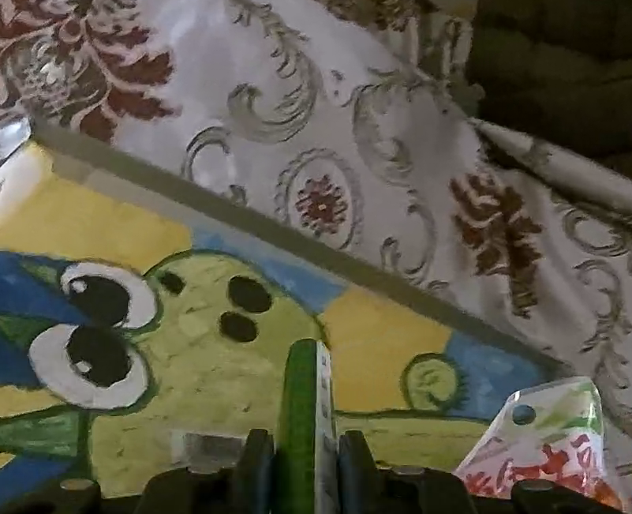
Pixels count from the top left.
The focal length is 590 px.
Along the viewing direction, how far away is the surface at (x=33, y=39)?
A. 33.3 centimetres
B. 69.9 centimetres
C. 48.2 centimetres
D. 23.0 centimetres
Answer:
A. 33.3 centimetres
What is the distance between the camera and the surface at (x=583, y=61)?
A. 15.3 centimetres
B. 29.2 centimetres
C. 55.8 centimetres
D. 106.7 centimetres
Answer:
C. 55.8 centimetres
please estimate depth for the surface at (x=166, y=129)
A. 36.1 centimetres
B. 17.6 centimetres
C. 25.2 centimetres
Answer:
A. 36.1 centimetres
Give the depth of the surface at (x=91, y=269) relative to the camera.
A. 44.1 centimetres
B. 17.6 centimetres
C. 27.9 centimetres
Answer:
C. 27.9 centimetres
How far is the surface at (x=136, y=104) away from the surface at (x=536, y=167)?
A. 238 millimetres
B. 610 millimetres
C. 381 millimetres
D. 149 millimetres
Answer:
C. 381 millimetres
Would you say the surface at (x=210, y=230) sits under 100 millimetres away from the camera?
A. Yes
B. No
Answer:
B. No
